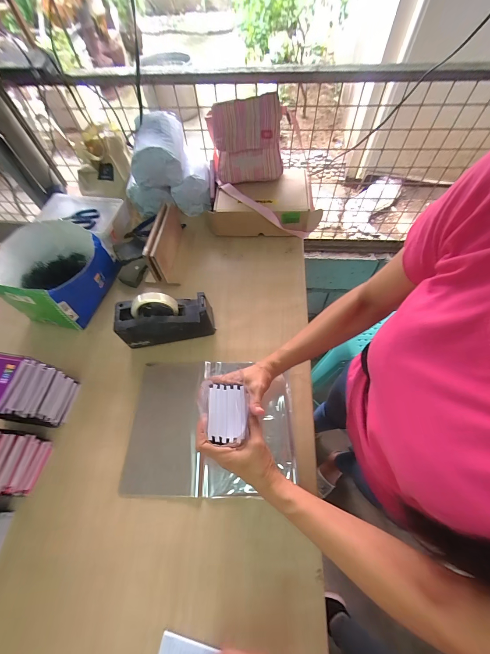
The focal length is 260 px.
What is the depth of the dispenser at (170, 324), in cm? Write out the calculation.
Edge pixels: (113, 327), (213, 312)
Real span ~ 22.3 cm
Span in pixels = sqrt((213 - 113)**2 + (327 - 312)**2) = 101 px
Distance from the camera = focal length * real span / span in pixels = 260 * 22.3 / 101 = 57.4 cm
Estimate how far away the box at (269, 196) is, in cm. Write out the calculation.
Edge pixels: (209, 213), (323, 214)
Real span ~ 33.8 cm
Span in pixels = sqrt((323 - 209)**2 + (214 - 213)**2) = 114 px
Distance from the camera = focal length * real span / span in pixels = 260 * 33.8 / 114 = 77.1 cm
